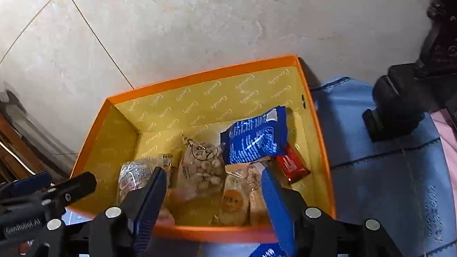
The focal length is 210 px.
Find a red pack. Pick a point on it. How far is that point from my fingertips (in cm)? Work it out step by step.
Where the fingertips would meet: at (216, 175), depth ≈ 12.9 cm
Red pack: at (291, 164), depth ≈ 27.4 cm
Forward = object depth - fingertip depth = 27.4 - 12.9 = 14.5 cm
Right of the fingertips ≈ 10.4 cm
Down from the fingertips ≈ 2.9 cm
Straight-line distance = √(forward² + right² + down²) = √(14.5² + 10.4² + 2.9²) = 18.1 cm
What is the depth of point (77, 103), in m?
0.405
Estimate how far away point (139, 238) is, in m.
0.070
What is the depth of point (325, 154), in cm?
16.6
